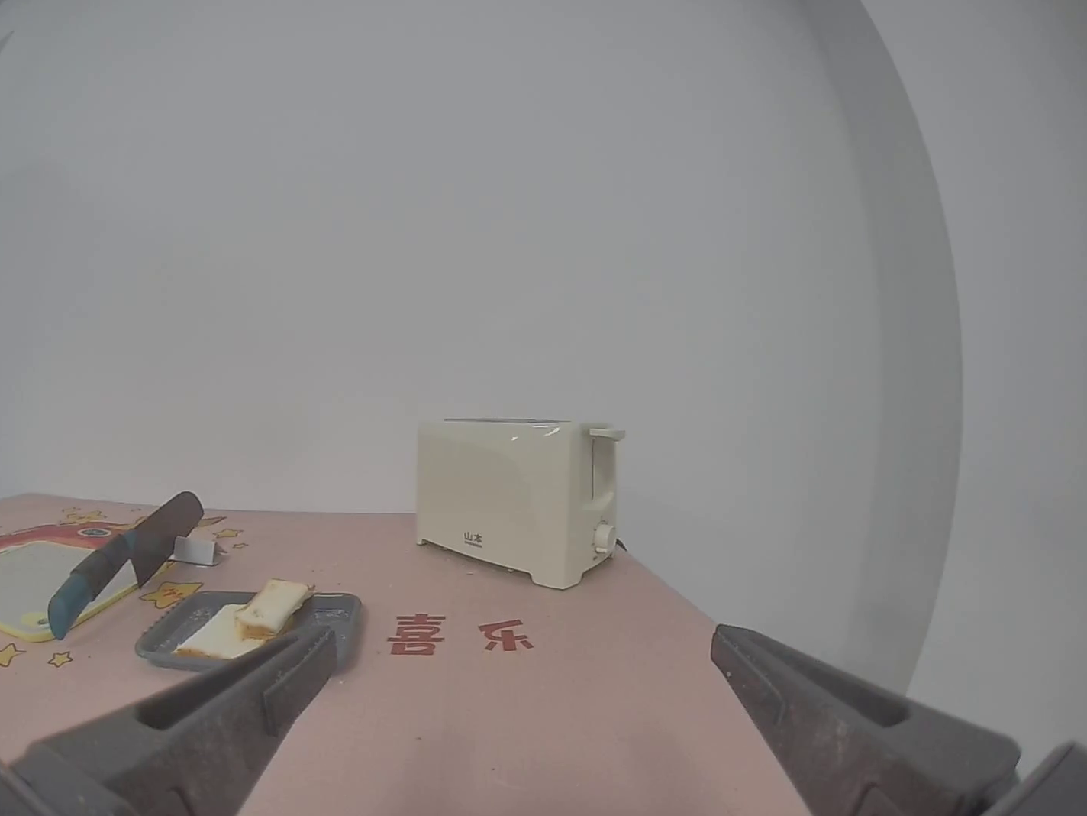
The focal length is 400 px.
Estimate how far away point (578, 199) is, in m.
0.649
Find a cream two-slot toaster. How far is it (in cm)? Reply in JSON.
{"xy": [520, 495], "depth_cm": 38.7}
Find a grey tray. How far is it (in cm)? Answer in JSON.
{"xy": [337, 613], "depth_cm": 29.4}
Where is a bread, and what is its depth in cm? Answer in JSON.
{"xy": [265, 617], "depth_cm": 23.9}
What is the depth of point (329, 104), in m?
0.553
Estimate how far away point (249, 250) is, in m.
0.556
